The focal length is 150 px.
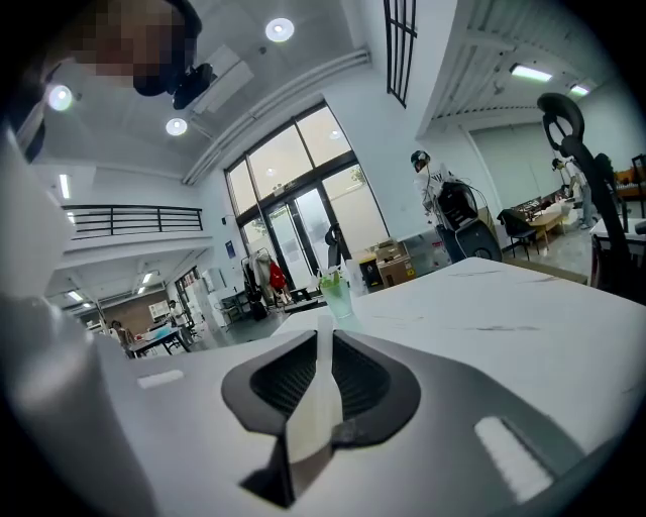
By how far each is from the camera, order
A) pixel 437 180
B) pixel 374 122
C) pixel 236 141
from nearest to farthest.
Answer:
pixel 437 180 < pixel 374 122 < pixel 236 141

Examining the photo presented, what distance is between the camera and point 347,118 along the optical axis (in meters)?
2.395

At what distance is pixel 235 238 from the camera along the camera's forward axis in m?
3.645

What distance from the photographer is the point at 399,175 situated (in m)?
2.314

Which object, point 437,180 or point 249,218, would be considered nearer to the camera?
point 437,180

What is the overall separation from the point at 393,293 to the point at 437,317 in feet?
0.579

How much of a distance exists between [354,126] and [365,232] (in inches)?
83.41

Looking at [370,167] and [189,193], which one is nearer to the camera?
[370,167]

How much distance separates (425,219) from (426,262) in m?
0.742

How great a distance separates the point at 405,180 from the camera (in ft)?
7.527

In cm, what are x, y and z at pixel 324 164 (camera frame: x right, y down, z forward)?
(-0.8, -193.9, 291.7)

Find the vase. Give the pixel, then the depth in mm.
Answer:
(335, 288), 403 mm

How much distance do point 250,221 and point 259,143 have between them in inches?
84.00

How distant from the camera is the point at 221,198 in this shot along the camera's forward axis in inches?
139.44

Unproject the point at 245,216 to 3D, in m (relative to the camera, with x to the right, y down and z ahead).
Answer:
(-2.096, -1.055, 3.711)

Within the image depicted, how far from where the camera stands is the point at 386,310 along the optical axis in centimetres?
31.8

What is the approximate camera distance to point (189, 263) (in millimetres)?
4427

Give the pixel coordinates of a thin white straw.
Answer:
(314, 404)

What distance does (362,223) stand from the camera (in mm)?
2929
